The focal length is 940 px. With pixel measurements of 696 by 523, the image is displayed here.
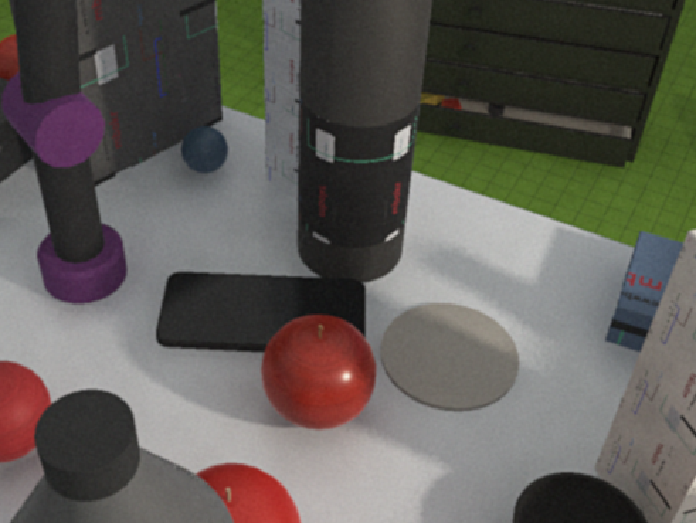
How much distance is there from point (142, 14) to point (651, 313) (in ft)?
1.520

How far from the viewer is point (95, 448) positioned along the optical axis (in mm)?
272

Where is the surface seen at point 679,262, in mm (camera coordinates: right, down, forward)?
(173, 1, 513)

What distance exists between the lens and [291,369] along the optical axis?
0.615 m

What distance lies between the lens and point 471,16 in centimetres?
207.3

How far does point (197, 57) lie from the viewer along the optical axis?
84.5cm

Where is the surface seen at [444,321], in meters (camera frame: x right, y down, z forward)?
(0.073, 0.046, 0.734)

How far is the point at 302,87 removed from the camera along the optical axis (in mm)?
665

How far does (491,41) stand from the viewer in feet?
7.002

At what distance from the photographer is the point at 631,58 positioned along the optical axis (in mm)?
2082

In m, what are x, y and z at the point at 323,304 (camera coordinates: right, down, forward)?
(-0.019, 0.033, 0.734)

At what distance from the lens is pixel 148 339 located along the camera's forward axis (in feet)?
2.329

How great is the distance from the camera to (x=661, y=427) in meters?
0.564
